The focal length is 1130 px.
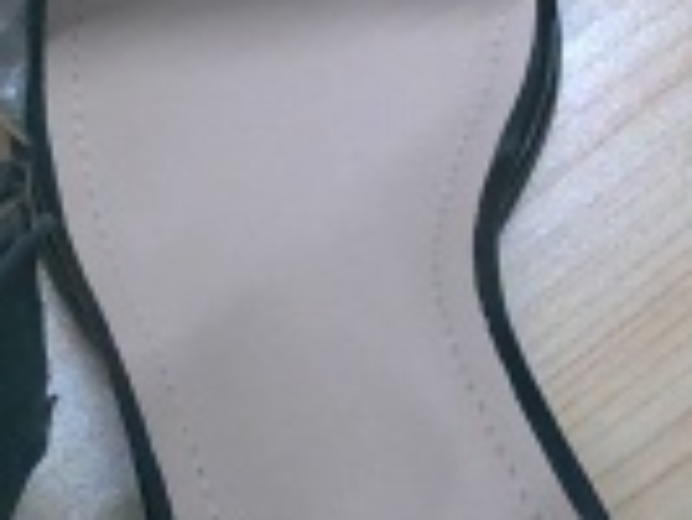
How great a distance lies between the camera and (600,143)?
0.189m

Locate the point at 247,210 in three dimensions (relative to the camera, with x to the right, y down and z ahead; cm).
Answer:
(-1.3, -0.7, 15.3)

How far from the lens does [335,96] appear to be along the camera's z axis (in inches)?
6.55

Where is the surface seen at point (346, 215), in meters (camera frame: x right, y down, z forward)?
(0.000, -0.006, 0.154)

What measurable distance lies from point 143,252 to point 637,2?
0.105 metres

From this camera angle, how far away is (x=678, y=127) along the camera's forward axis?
0.630 feet

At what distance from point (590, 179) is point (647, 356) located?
31 mm

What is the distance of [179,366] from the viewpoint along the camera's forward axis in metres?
0.134

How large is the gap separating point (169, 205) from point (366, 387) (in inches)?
1.53

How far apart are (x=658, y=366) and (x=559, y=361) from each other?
0.016m

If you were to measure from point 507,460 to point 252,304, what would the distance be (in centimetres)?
3.7

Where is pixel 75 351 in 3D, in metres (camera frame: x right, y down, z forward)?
(-0.039, 0.013, 0.162)

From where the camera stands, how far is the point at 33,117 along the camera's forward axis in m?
0.158

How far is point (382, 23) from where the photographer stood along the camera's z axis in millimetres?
173

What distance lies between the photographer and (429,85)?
170 mm

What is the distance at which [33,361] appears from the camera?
10.1cm

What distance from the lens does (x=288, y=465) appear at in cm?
12.5
